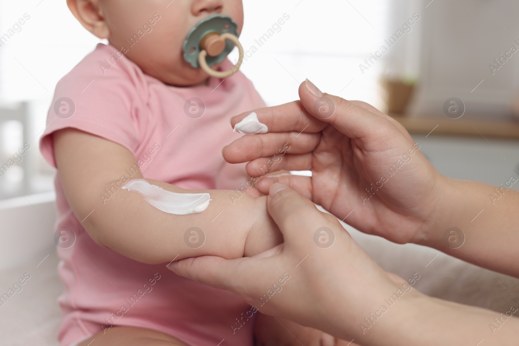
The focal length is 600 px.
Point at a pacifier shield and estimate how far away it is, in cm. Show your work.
Pixel: (201, 33)
Edge pixels: (184, 59), (232, 18)
Apparent size = √((232 − 184)² + (59 − 18)²) = 63 px
True size ≈ 4.2 cm
Depth = focal length × true size / apparent size = 600 × 4.2 / 63 = 40.0 cm
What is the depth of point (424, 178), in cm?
37.6
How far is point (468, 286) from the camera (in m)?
0.44
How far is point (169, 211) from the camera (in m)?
0.34
